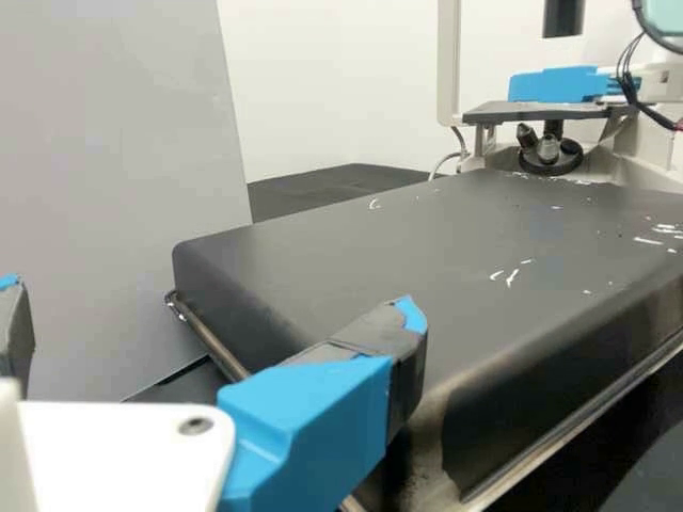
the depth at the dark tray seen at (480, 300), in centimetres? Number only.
24.7
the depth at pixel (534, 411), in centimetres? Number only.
20.7
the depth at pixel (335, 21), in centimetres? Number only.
141.8
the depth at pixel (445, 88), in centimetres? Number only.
74.0
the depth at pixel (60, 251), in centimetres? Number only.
35.4
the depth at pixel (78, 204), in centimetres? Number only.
35.6
